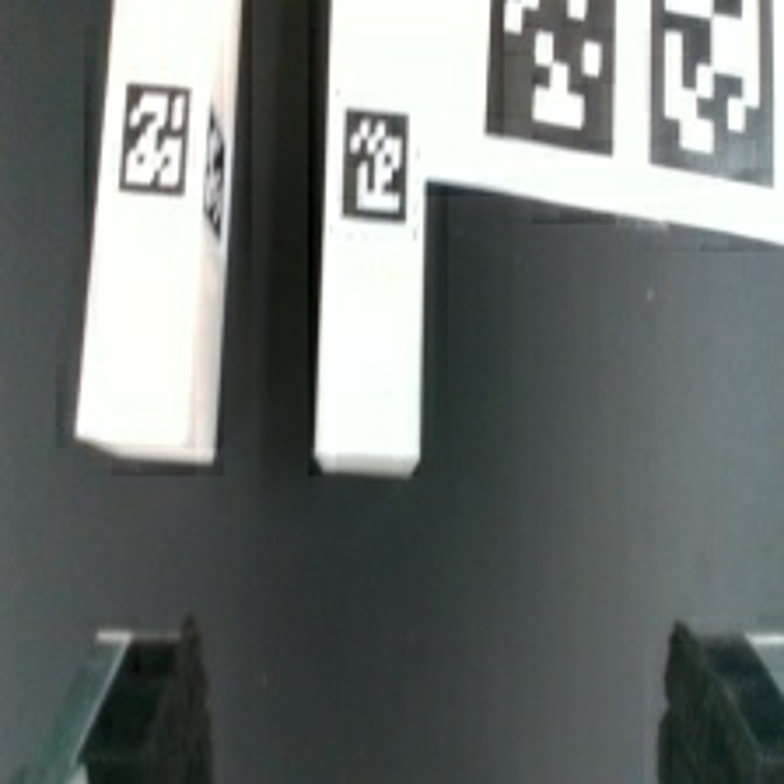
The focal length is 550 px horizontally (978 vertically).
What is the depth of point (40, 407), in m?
0.18
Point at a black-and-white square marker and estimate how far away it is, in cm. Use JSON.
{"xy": [551, 78], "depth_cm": 20.4}
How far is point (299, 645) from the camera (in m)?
0.18
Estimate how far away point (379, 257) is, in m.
0.16
